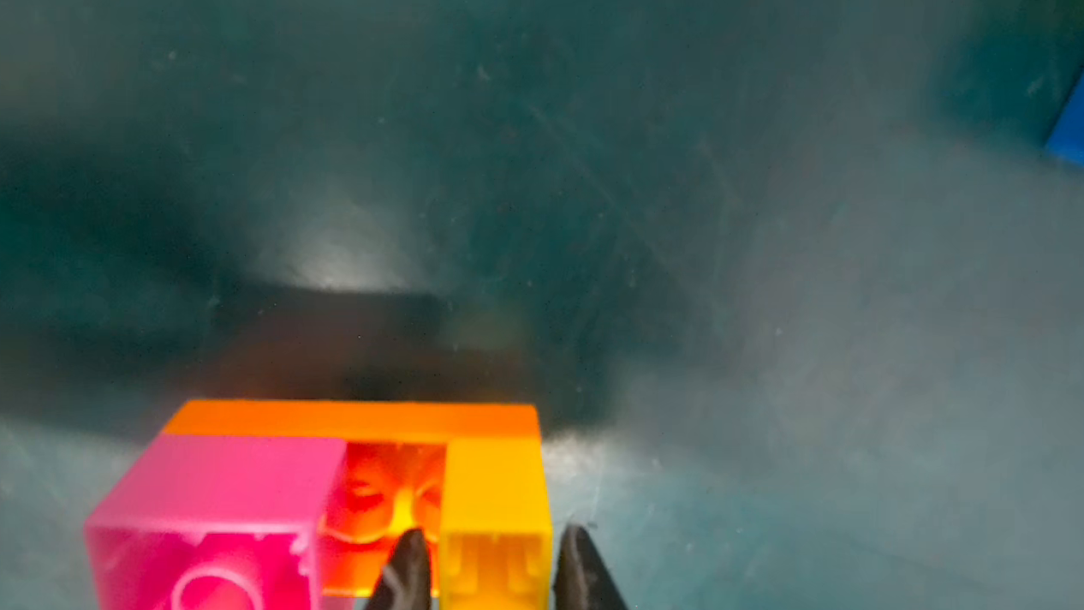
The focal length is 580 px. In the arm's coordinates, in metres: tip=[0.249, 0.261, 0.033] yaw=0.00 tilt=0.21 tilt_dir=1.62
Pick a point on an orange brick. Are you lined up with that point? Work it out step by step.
Orange brick: at (355, 418)
Going straight down, the gripper lands at: (487, 563)
Gap right in the image ≈ -0.023 m
Gap up in the image ≈ 0.019 m
Image right, in the arm's axes = (cos(yaw), sin(yaw)) = (cos(0.00), sin(0.00)) = (1.000, 0.000)
Image up, in the arm's axes = (-sin(yaw), cos(yaw)) = (0.000, 1.000)
Move = gap right × image right + gap up × image up = -0.023 × (1.000, 0.000) + 0.019 × (0.000, 1.000) = (-0.023, 0.019) m
Target = tip + move = (0.249, 0.261) + (-0.023, 0.019) = (0.226, 0.280) m
Distance to move = √((-0.023)² + 0.019²) = 0.030 m
Lined up (within 0.02 m)? 0.030 ≥ 0.02, so no
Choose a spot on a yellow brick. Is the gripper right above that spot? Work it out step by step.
Yellow brick: at (493, 489)
Going straight down, the gripper lands at: (487, 563)
Gap right in the image ≈ 0.001 m
Gap up in the image ≈ 0.016 m
Image right, in the arm's axes = (cos(yaw), sin(yaw)) = (cos(0.00), sin(0.00)) = (1.000, 0.000)
Image up, in the arm's axes = (-sin(yaw), cos(yaw)) = (0.000, 1.000)
Move = gap right × image right + gap up × image up = 0.001 × (1.000, 0.000) + 0.016 × (0.000, 1.000) = (0.001, 0.016) m
Target = tip + move = (0.249, 0.261) + (0.001, 0.016) = (0.250, 0.277) m
Distance to move = √(0.001² + 0.016²) = 0.016 m
Lined up (within 0.02 m)? 0.016 < 0.02, so yes
